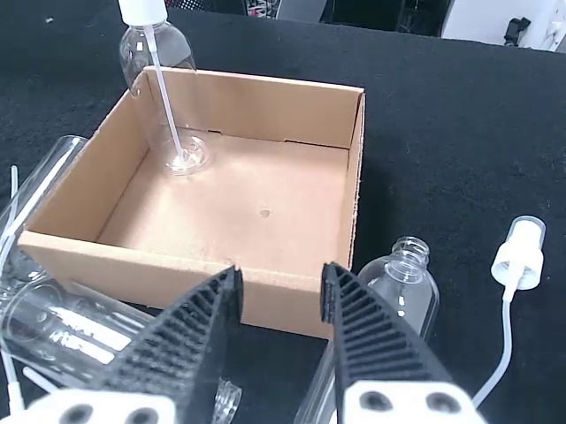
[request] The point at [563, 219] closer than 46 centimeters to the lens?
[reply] yes
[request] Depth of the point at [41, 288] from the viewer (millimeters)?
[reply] Roughly 208 millimeters from the viewpoint.
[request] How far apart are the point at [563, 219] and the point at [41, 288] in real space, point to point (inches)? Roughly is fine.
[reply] That's roughly 12 inches.
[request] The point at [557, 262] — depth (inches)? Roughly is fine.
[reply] 9 inches, roughly.
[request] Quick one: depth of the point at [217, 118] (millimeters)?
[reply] Looks like 295 millimeters.
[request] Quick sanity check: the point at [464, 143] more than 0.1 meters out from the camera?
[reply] yes
